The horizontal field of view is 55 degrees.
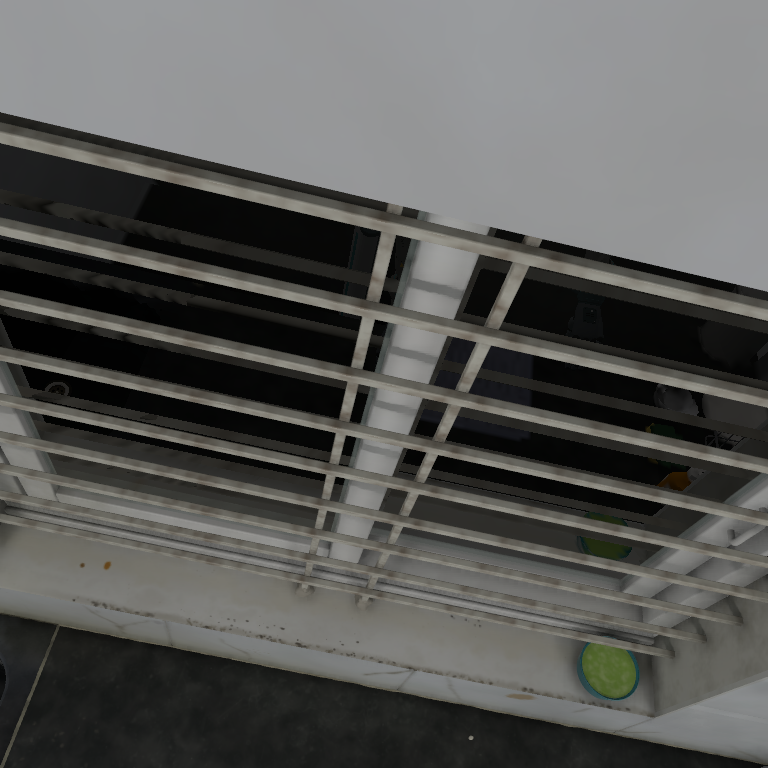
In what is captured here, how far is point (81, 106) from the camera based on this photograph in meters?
0.419

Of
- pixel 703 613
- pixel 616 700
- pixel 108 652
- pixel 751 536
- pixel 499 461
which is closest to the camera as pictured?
pixel 499 461

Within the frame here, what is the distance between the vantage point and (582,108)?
373mm

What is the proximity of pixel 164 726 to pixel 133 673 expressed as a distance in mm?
116

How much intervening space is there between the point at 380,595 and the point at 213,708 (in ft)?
1.359

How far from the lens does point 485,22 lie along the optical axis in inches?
13.58

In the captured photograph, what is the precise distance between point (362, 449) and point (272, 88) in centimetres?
63.8

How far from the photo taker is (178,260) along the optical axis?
646 mm

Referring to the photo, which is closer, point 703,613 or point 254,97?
point 254,97

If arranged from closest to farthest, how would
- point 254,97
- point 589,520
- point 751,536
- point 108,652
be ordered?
point 254,97 → point 589,520 → point 751,536 → point 108,652

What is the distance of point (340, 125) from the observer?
403 millimetres

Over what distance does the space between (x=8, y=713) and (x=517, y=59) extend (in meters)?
1.434

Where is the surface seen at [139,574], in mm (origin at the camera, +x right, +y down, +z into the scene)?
(-440, 343, 1315)

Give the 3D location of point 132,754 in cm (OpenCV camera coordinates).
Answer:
(-45.4, 66.9, 131.9)

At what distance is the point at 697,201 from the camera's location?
1.343 ft

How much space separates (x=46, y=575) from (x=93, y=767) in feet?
1.159

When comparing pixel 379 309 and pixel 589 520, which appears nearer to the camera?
pixel 379 309

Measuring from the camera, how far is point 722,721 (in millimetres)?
1277

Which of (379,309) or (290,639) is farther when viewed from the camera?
(290,639)

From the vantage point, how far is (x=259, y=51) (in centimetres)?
37.4

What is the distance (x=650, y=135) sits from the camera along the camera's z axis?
14.97 inches

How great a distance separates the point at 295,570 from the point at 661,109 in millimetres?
1134

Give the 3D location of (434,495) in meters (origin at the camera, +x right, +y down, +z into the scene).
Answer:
(0.064, 0.141, 0.926)
